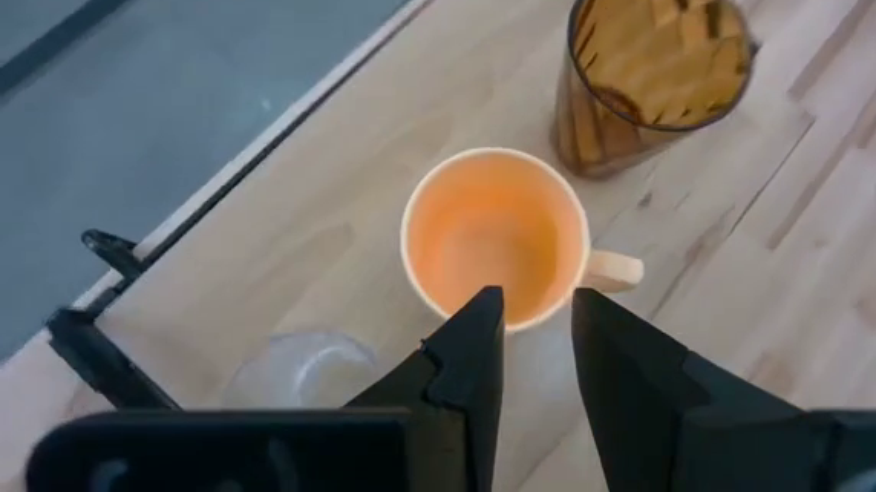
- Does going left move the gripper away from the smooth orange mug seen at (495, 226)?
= no
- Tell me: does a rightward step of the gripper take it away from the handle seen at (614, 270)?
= no
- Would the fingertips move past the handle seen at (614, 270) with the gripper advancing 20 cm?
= yes
